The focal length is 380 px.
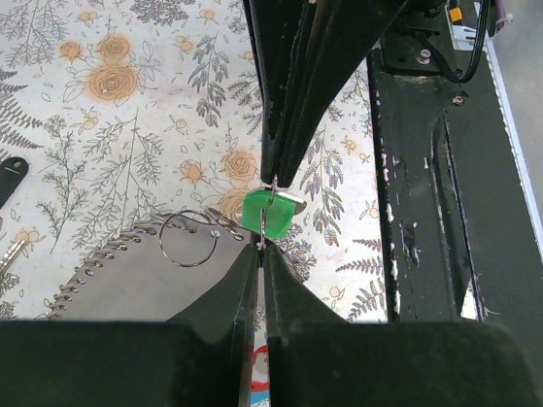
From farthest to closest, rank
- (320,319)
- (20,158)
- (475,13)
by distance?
(475,13), (20,158), (320,319)

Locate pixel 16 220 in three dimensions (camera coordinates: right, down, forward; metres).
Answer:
(-0.189, 0.013, 0.275)

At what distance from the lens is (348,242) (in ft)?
0.950

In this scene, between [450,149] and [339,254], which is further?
[450,149]

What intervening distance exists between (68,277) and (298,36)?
241 millimetres

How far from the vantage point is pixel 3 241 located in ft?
0.881

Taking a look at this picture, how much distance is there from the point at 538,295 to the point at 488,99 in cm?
18.1

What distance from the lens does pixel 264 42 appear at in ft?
0.332

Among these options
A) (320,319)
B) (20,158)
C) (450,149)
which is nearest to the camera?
(320,319)

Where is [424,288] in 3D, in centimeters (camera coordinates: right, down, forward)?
(11.4, 6.3, 27.9)

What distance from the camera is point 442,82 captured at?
0.358 metres

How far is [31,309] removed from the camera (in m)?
0.252

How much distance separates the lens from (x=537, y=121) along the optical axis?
0.348m

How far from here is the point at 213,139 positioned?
0.316 m

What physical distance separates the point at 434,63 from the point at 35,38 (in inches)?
14.83

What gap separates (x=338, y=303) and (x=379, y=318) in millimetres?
31

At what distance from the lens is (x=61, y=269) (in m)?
0.264

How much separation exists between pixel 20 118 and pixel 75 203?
9.6 centimetres

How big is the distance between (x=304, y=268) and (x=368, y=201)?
7.8cm

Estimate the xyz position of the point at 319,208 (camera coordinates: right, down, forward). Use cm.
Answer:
(3.8, 0.4, 29.9)

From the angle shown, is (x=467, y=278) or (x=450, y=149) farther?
(x=450, y=149)

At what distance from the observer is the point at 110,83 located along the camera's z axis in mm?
332

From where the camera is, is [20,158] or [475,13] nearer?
[20,158]
